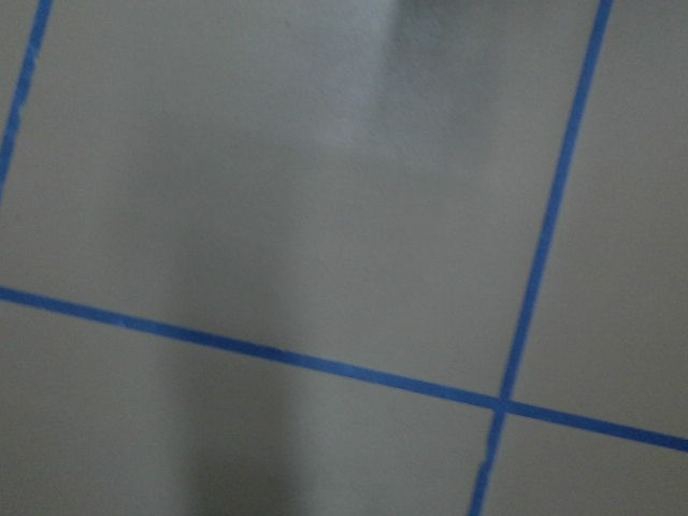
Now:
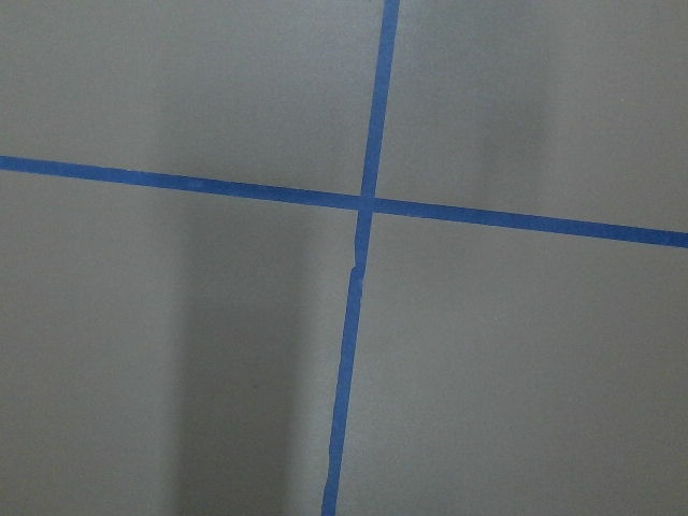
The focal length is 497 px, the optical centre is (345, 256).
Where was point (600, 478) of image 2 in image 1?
out of view
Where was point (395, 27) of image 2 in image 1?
[546, 252]
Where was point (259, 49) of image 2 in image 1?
[422, 255]
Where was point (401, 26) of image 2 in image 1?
[551, 251]
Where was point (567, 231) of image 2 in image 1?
[674, 447]
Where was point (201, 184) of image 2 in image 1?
[351, 371]
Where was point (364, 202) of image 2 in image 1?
[502, 404]
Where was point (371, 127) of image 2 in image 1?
[515, 337]
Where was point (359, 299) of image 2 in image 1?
[486, 492]
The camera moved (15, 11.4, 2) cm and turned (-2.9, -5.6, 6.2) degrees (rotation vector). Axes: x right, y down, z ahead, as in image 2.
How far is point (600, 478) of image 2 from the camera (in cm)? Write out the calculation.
Same point in image 1: out of view, so can't triangulate
Depth ≈ 34.6 cm
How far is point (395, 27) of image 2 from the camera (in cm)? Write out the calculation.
Same point in image 1: (546, 252)
Lens distortion: small
Without the rotation = (546, 252) rotated by (2.9, 5.6, -6.2) degrees = (603, 201)
Disparity in x = 603 - 395 = 208 px
Pixels from centre = 603 - 345 = 258 px
Depth = (focal length · move right - pixels from centre · move ahead) / disparity = (497 · 15 - 258 · 2) / 208 = (7455 - 516) / 208 = 6939 / 208 = 33.4 cm
